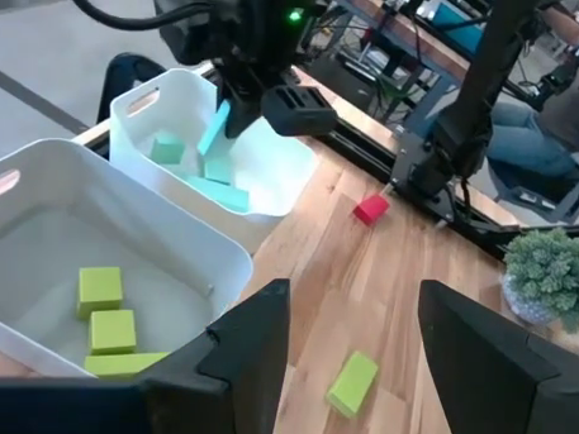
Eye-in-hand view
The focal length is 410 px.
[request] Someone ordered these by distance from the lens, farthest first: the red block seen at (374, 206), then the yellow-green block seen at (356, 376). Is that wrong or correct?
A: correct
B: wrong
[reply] A
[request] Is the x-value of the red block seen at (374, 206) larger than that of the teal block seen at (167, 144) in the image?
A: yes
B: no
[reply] A
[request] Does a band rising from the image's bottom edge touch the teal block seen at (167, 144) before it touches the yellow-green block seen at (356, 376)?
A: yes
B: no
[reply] B
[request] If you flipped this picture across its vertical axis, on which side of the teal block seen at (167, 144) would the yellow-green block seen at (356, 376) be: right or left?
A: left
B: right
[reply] A
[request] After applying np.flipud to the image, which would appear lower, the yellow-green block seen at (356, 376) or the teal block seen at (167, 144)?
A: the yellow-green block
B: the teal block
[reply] B
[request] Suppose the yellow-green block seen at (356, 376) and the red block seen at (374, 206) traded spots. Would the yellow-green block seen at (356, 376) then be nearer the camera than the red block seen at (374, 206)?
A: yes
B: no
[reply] B
